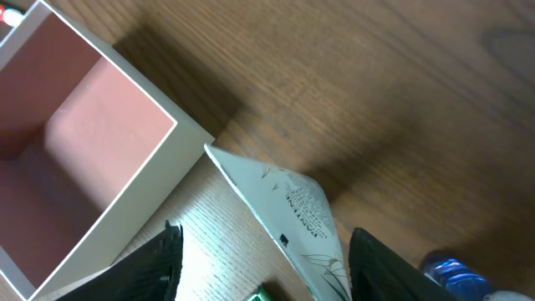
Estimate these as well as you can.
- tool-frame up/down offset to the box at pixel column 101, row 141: Down by 2.2 inches
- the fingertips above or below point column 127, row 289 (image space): Above
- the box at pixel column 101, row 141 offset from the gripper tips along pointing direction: 8.9 inches
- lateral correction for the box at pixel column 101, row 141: Left
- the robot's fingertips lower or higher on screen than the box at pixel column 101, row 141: Lower
